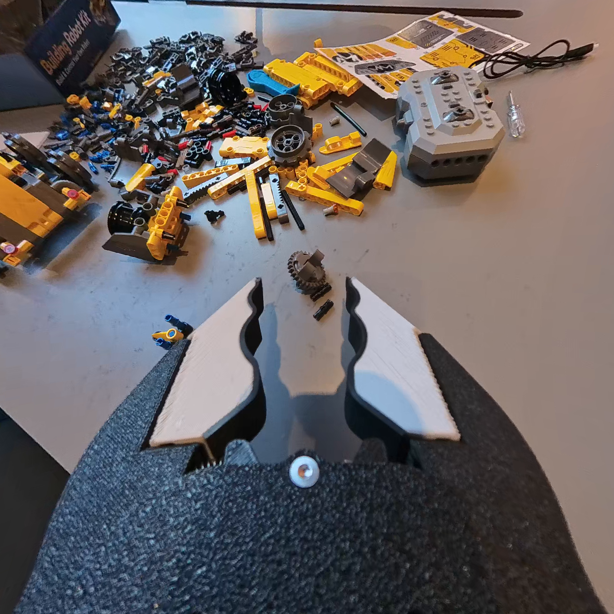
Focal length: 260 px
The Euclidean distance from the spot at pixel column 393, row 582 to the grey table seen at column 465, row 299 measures 16.5 cm.
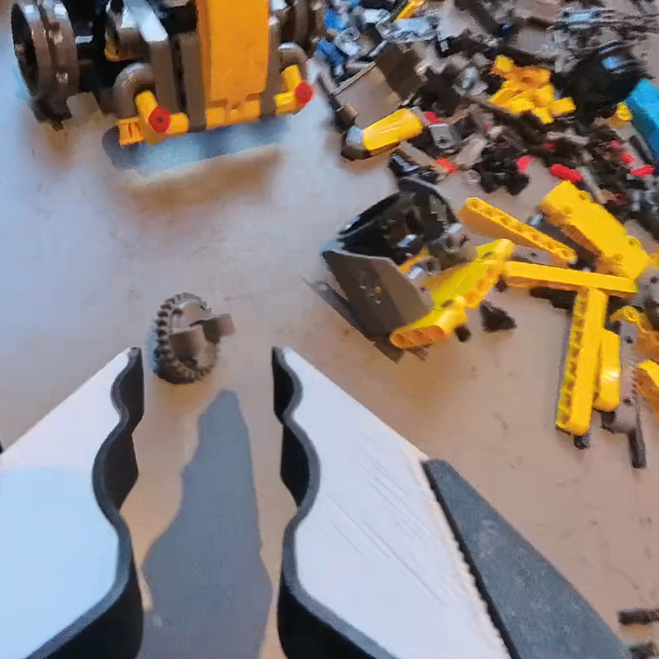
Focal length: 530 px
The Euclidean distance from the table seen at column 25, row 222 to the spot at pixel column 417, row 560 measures 18.1 cm.
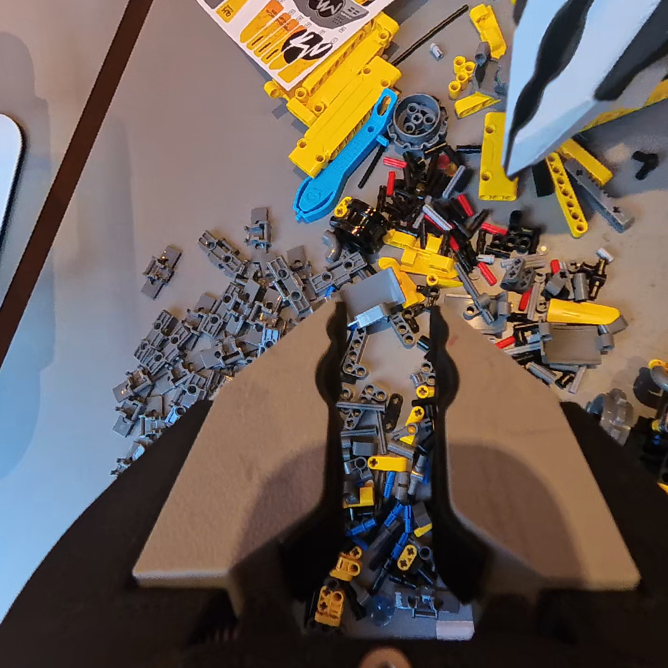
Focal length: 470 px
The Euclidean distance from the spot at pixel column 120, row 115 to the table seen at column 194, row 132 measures 6.4 cm.
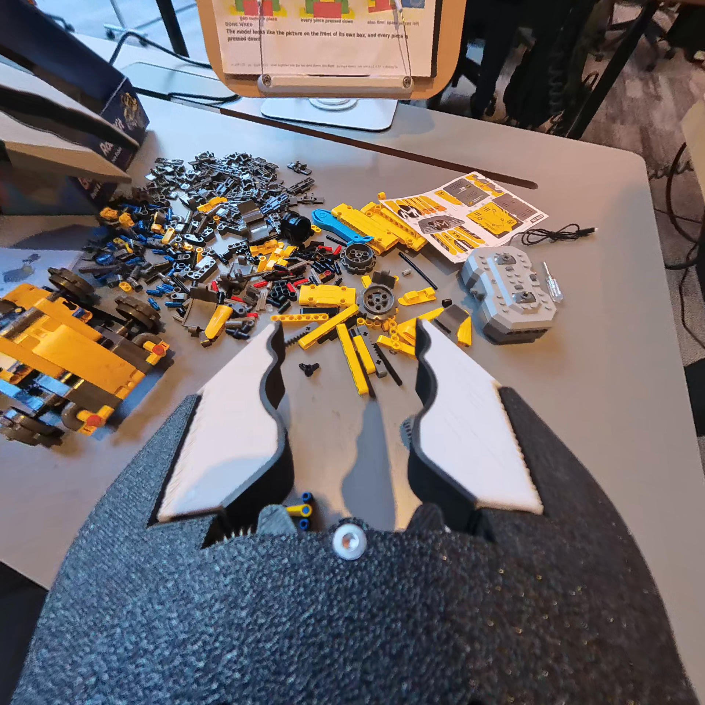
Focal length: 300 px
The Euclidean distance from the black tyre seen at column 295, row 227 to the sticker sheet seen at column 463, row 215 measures 21.8 cm.
